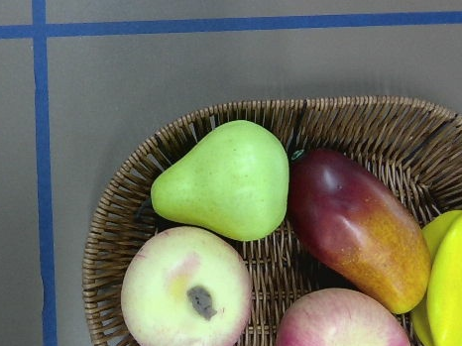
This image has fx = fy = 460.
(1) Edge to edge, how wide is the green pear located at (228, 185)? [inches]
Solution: 2.8 inches.
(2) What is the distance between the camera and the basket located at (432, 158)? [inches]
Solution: 12.9 inches.
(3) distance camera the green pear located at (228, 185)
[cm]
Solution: 26.9 centimeters.
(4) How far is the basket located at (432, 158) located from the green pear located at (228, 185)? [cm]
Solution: 16.4 centimeters.
